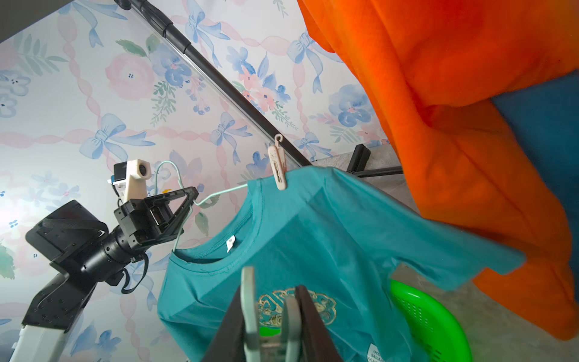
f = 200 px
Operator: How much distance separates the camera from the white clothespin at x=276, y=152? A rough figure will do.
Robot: Estimated at 11 inches.
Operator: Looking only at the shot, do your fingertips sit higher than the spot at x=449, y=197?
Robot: No.
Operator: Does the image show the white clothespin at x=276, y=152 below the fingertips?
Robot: No.
